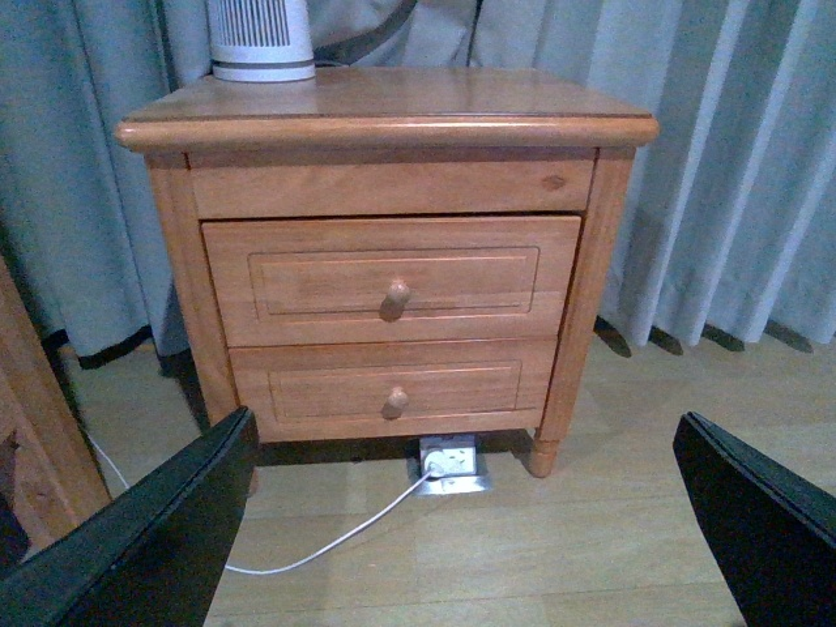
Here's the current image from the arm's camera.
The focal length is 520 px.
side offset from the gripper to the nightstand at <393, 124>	left: 2.8 centimetres
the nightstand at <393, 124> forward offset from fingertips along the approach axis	37.8 centimetres
